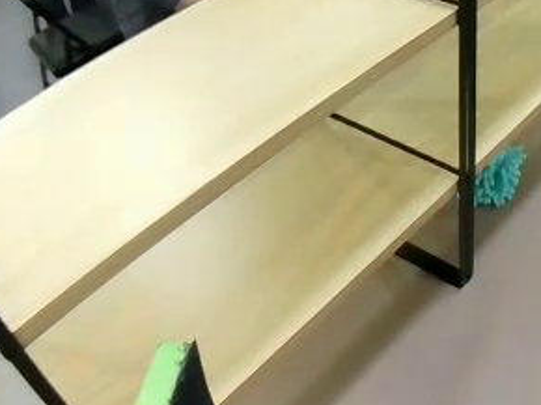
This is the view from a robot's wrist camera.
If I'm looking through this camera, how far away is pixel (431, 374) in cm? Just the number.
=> 64.6
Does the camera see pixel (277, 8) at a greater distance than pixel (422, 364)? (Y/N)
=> N
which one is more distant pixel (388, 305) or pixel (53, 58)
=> pixel (53, 58)
